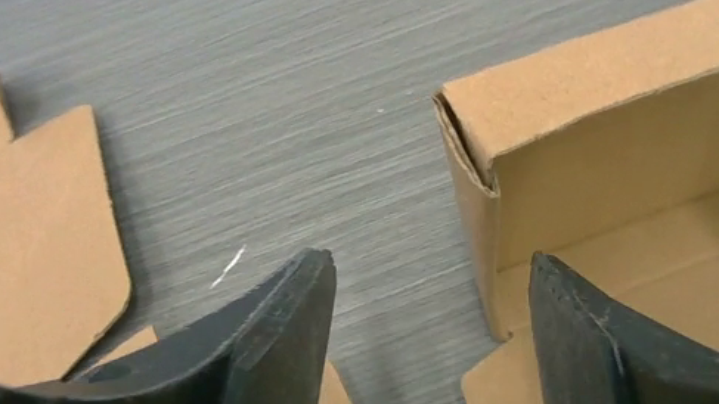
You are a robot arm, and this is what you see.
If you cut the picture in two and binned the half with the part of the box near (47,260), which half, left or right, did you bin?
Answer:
left
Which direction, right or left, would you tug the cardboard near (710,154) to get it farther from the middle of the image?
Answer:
right
